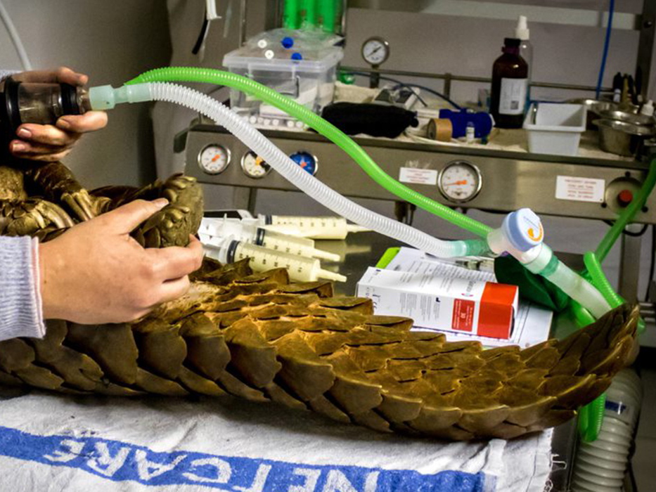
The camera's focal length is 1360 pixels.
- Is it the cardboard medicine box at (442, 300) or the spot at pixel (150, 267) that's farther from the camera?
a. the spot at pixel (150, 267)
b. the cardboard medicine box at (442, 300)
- b. the cardboard medicine box at (442, 300)
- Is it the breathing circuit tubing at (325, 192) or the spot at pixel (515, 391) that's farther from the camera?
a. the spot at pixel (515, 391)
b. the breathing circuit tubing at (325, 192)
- b. the breathing circuit tubing at (325, 192)
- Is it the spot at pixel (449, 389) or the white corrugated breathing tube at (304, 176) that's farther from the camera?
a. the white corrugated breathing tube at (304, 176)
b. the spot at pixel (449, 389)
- a. the white corrugated breathing tube at (304, 176)
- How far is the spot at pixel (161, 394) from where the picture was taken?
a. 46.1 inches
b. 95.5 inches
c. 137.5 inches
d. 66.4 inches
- a. 46.1 inches
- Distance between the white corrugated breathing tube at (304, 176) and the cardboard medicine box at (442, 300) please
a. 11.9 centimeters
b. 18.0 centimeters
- b. 18.0 centimeters
